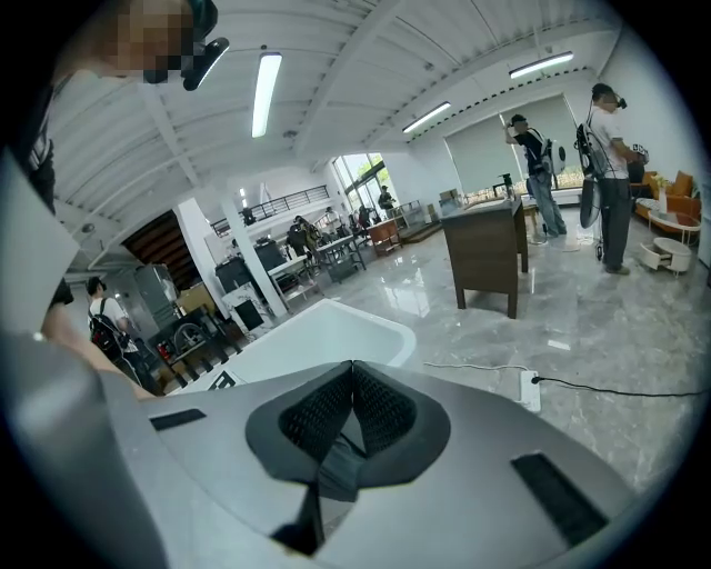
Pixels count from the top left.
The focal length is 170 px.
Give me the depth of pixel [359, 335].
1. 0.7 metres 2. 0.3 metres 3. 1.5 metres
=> 1. 0.7 metres
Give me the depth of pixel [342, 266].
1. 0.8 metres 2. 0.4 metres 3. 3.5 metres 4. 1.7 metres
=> 3. 3.5 metres
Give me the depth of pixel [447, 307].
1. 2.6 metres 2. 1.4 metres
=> 2. 1.4 metres
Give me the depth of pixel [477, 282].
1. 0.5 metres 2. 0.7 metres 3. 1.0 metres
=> 3. 1.0 metres
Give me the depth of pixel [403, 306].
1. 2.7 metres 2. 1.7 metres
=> 2. 1.7 metres
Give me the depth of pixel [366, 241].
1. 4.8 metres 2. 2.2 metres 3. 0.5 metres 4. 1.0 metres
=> 1. 4.8 metres
